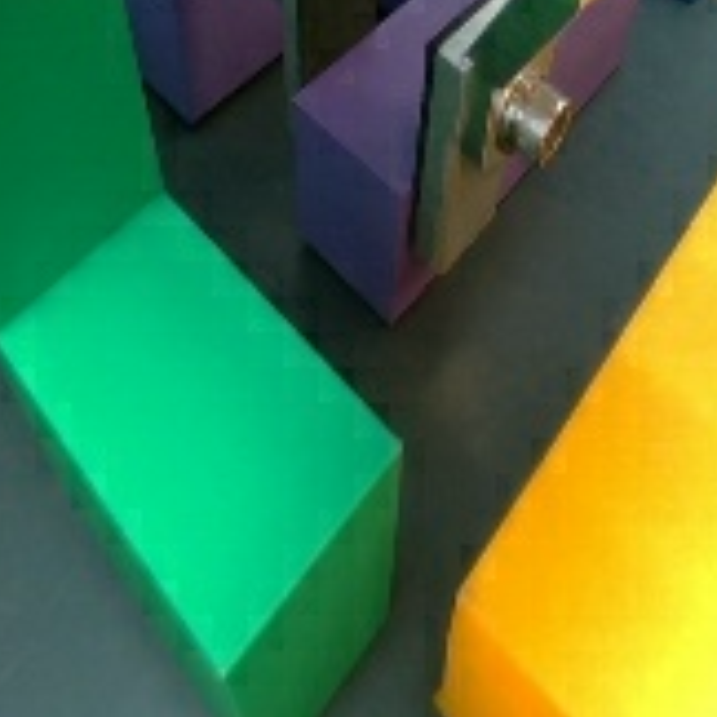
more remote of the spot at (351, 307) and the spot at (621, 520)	The spot at (351, 307)
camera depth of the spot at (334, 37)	16.5 cm
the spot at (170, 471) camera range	8.6 cm
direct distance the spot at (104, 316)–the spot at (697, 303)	9.0 cm
